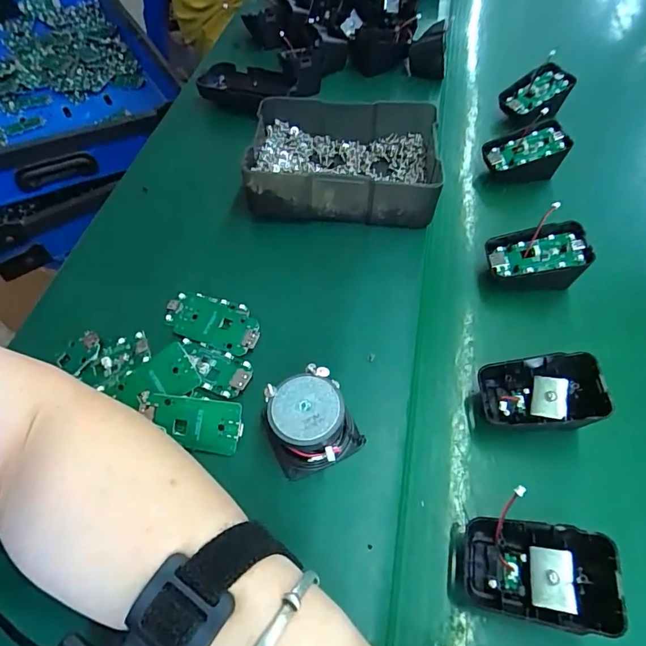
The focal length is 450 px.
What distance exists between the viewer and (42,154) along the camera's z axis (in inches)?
24.78

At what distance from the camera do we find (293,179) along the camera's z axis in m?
0.353

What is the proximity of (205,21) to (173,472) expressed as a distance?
1108 mm

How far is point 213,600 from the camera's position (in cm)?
18.2

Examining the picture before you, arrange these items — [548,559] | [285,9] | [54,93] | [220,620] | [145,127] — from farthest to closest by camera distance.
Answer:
[54,93] → [145,127] → [285,9] → [548,559] → [220,620]

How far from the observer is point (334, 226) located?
0.392 metres

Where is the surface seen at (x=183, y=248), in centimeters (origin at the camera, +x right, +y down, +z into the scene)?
(-13.2, -7.1, 42.9)

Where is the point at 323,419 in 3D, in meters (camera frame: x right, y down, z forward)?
(0.000, 0.055, 0.256)

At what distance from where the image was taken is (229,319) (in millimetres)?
331

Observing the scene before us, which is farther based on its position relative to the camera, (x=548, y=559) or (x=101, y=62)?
(x=101, y=62)

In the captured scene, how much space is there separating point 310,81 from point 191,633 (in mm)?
508

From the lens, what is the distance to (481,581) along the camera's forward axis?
0.780ft

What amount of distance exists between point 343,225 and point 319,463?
0.680 feet

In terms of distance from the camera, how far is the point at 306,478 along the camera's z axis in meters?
0.269

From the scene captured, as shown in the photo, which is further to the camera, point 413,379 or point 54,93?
point 54,93

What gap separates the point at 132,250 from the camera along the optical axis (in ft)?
1.401

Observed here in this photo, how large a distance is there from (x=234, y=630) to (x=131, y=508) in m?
0.067

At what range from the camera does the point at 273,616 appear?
0.590ft

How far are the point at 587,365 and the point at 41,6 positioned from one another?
121.4 centimetres

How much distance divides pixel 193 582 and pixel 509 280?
11.91 inches

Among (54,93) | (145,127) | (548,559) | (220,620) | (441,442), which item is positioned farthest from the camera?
(54,93)

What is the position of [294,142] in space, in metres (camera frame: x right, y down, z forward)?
(-0.027, -0.173, 0.433)

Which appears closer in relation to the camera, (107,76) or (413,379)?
(413,379)
